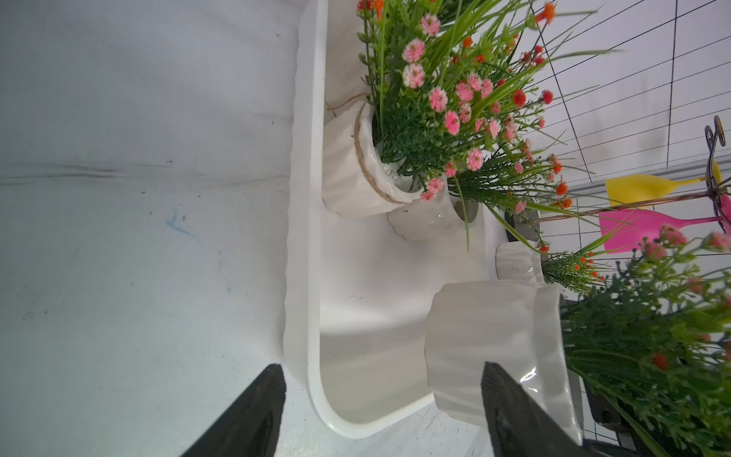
Which way to the potted gypsophila at (645, 330) from the tool tip, left or right?

right

I want to know the distance between the gripper fingertips and the white tray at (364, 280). Roughly is fine.

178mm

How far is it, along the gripper's heading, from the fingertips to the potted gypsophila at (645, 330)? Roughly is fine.

34mm

